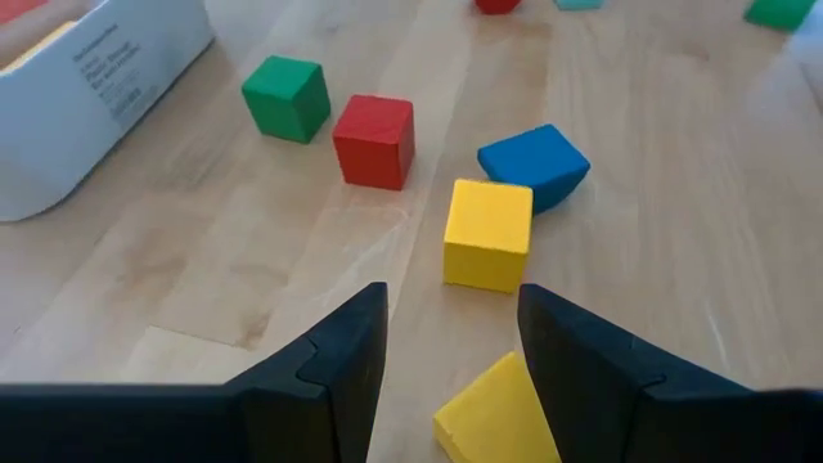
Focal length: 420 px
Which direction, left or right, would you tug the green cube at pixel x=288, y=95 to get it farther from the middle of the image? left
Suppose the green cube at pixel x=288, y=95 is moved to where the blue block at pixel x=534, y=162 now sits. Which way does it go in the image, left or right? right
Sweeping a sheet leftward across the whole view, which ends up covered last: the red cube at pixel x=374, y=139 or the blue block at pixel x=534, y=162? the red cube
